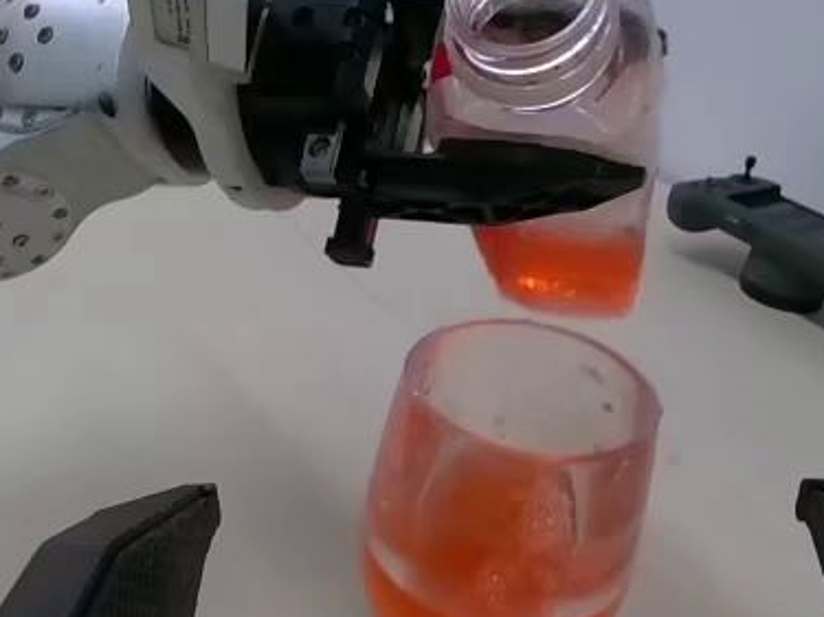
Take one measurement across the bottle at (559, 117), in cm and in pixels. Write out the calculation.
True span ≈ 6.1 cm
Opposite edges: (428, 107), (658, 126)
Apparent span = √((658 − 428)² + (126 − 107)²) = 231 px
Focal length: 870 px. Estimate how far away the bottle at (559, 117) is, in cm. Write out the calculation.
Depth = focal length × true span ÷ apparent span = 870 × 6.1 ÷ 231 = 23.0 cm
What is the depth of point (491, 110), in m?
0.222
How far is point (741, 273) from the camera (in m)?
0.674
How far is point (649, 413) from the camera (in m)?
0.207
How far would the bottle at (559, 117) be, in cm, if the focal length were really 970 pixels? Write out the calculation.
Depth = focal length × true span ÷ apparent span = 970 × 6.1 ÷ 231 = 25.6 cm
